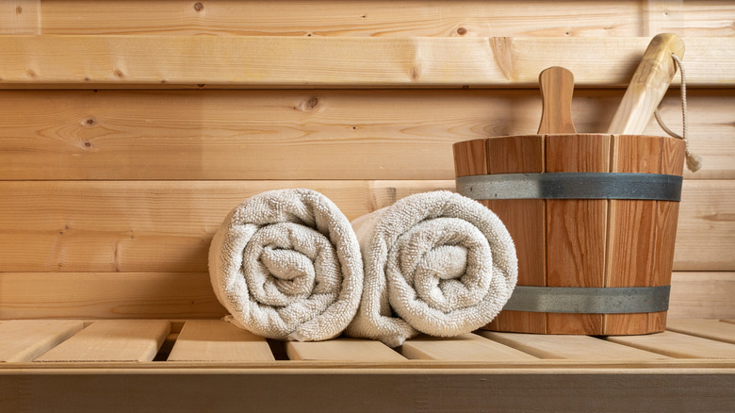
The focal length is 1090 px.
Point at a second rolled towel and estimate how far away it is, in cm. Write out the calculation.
Position in the image: (432, 267)
Endpoints: (347, 329), (507, 231)
Span in the image = √((507 - 347)² + (329 - 231)²) = 188 px
Physical span ≈ 19.9 cm
Distance = focal length · physical span / span in the image = 1090 · 19.9 / 188 = 115.4 cm
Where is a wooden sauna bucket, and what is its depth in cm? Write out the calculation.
Position in the image: (581, 226)
Endpoints: (515, 136), (657, 330)
Span in the image = √((657 - 515)² + (330 - 136)²) = 240 px
Physical span ≈ 26.7 cm
Distance = focal length · physical span / span in the image = 1090 · 26.7 / 240 = 121.3 cm
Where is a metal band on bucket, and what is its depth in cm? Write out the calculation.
Position in the image: (573, 186)
Endpoints: (456, 184), (680, 186)
Span in the image = √((680 - 456)² + (186 - 184)²) = 224 px
Physical span ≈ 24.8 cm
Distance = focal length · physical span / span in the image = 1090 · 24.8 / 224 = 120.7 cm
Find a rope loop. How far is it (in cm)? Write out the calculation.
Position in the image: (689, 155)
Endpoints: (672, 53), (690, 170)
Span in the image = √((690 - 672)² + (170 - 53)²) = 118 px
Physical span ≈ 14.7 cm
Distance = focal length · physical span / span in the image = 1090 · 14.7 / 118 = 135.8 cm
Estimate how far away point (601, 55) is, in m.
1.434
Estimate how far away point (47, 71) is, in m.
1.386
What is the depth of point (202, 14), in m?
1.444
